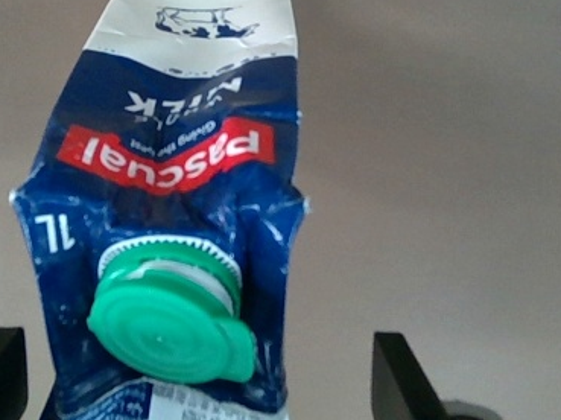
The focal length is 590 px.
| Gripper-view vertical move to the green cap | Up. |
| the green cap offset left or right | Left by 5 mm. |
